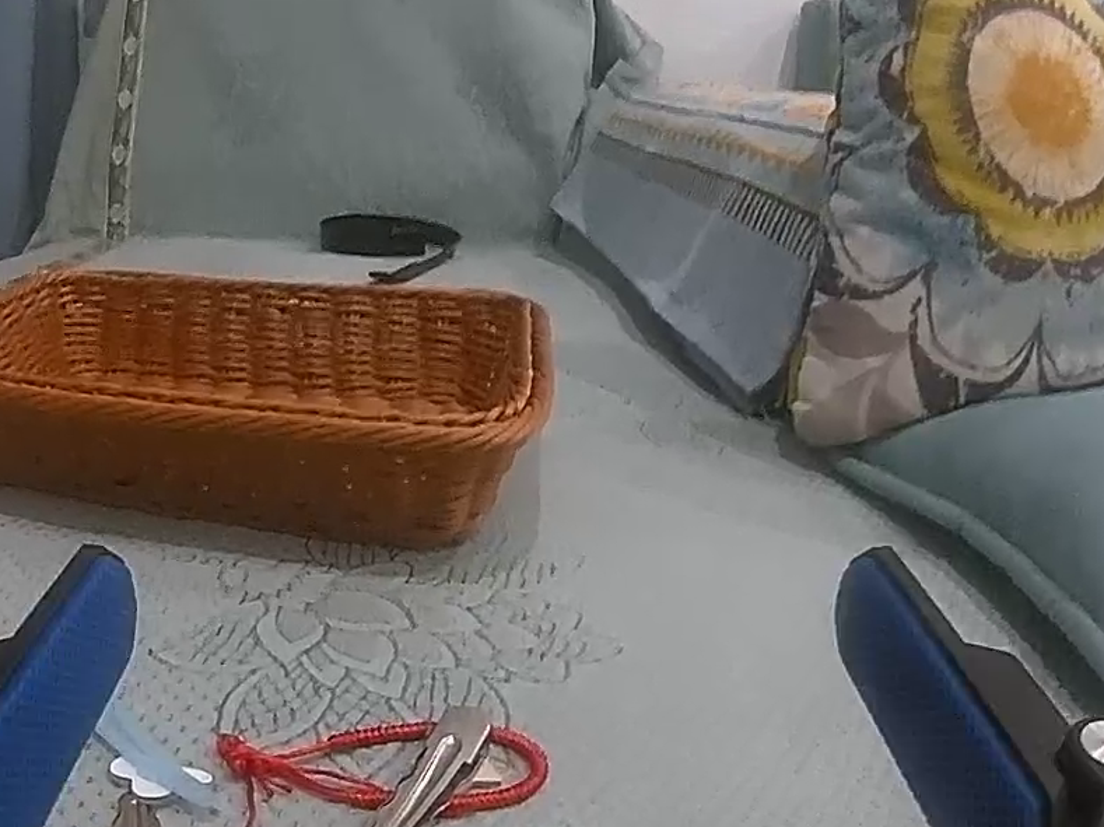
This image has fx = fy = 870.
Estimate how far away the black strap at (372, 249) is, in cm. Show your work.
True size ≈ 16.5 cm
Opposite edges: (323, 249), (455, 249)
Apparent size = 455 - 323 = 132 px
Depth = focal length · true size / apparent size = 870 · 16.5 / 132 = 108.8 cm
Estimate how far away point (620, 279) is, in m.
0.909
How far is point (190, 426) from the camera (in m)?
0.283
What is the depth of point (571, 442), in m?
0.450
